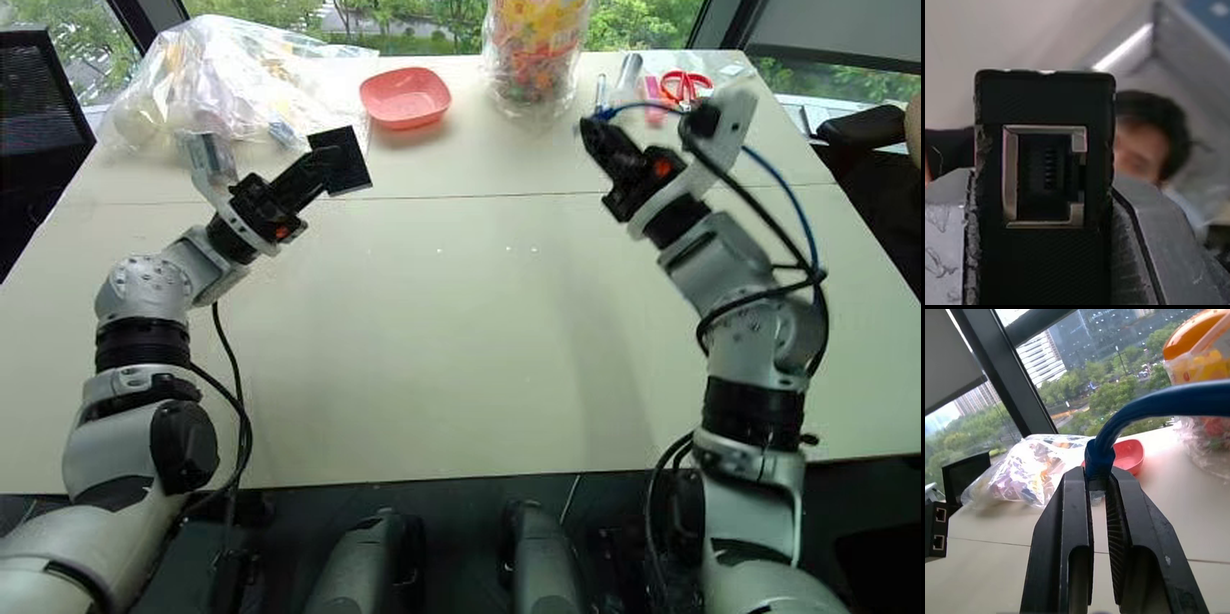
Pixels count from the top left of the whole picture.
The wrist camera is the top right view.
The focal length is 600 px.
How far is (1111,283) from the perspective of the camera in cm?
8.8

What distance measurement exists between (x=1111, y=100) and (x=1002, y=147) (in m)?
0.019

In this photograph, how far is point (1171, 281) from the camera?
0.071 meters

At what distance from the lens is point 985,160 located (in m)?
0.087

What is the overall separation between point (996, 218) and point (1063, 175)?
1.2 centimetres

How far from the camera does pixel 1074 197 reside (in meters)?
0.089

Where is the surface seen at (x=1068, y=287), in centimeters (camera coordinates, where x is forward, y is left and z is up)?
(8.7, 0.1, -2.0)

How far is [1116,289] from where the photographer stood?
8.5cm

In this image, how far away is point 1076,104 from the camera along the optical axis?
9.2cm

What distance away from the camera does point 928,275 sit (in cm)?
6.7

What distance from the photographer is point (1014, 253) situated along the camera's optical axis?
87 millimetres

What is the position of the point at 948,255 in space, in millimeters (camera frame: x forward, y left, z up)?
(71, 16, -13)

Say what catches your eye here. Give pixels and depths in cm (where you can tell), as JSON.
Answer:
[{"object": "person", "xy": [1149, 134]}, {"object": "box", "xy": [1045, 292], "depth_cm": 8.7}]
